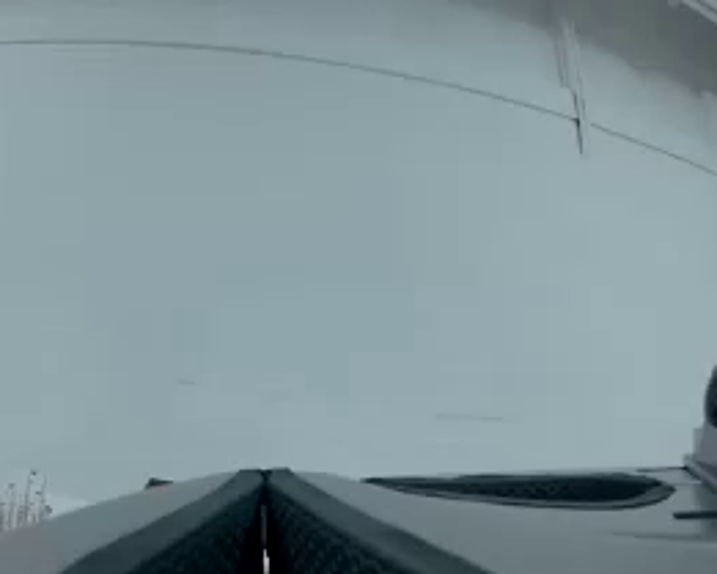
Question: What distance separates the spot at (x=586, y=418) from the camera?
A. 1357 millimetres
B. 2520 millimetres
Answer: A

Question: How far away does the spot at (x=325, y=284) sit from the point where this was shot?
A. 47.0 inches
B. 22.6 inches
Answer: A

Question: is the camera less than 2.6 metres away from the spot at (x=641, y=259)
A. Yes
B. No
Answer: A

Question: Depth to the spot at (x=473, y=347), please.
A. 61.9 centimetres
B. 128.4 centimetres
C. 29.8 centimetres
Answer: B

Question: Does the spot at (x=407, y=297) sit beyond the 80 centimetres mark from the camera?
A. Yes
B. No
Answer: A

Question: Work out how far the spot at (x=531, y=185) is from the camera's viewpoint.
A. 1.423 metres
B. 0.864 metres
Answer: A

